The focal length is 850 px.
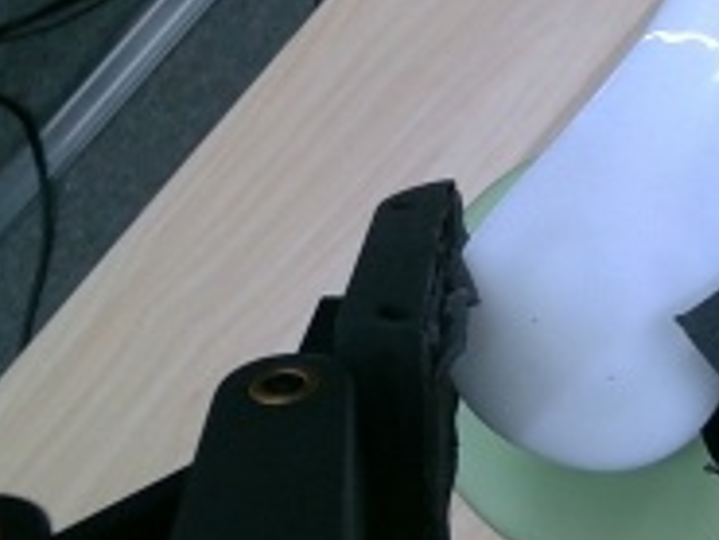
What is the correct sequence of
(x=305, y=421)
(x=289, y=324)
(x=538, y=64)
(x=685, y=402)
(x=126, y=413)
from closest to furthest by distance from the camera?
(x=305, y=421) < (x=685, y=402) < (x=538, y=64) < (x=289, y=324) < (x=126, y=413)

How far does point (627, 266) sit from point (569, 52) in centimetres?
36.2

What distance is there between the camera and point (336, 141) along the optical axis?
1.543 ft

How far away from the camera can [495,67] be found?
1.444 ft

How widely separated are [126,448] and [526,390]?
42.9cm

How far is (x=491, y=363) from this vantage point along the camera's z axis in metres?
0.10

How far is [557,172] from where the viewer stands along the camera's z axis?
0.10 m

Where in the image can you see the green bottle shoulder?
(588, 522)

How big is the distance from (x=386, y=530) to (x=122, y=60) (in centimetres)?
131.2

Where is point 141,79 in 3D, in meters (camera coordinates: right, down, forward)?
(-0.312, -0.281, 1.286)

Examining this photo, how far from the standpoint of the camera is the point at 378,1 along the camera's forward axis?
47.2 centimetres

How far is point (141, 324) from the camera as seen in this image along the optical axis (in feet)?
1.65

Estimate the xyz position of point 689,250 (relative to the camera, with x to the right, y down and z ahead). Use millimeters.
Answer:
(37, -2, 90)

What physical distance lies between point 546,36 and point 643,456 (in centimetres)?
37.2

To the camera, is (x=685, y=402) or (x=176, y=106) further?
(x=176, y=106)

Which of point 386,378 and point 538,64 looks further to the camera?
point 538,64

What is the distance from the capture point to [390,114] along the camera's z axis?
460 millimetres

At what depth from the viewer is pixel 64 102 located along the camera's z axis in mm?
1332
